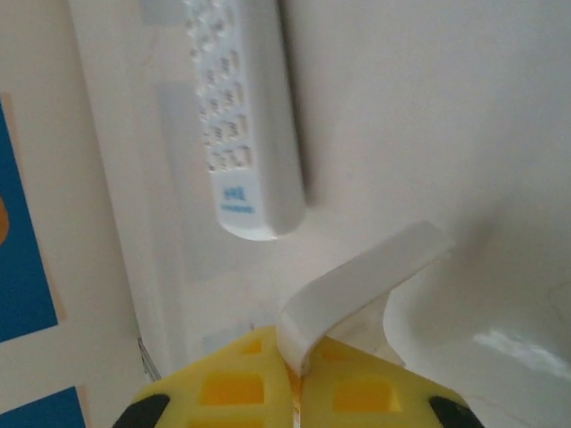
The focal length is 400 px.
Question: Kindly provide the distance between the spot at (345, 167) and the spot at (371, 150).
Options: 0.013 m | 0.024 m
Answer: 0.013 m

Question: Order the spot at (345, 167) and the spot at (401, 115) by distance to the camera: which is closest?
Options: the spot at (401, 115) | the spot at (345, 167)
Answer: the spot at (401, 115)

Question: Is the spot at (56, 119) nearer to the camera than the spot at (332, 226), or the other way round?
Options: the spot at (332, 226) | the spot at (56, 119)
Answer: the spot at (332, 226)

